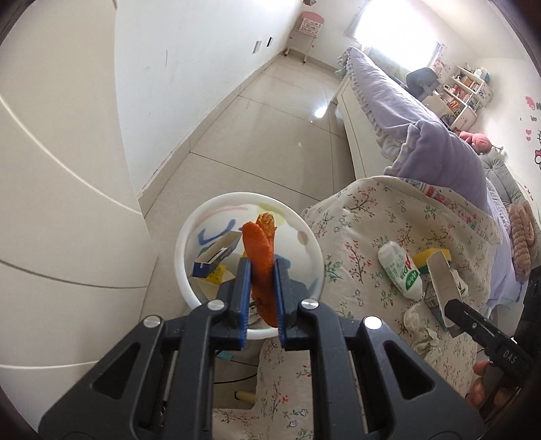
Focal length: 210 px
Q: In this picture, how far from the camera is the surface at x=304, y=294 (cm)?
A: 9.0 centimeters
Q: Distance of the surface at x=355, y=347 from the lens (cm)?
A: 6.3 centimeters
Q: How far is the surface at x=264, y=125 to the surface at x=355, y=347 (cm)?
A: 102.1 centimeters
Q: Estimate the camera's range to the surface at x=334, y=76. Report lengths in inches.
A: 86.7 inches
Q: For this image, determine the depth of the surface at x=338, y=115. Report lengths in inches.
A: 53.5 inches
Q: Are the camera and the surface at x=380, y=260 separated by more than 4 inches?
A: Yes
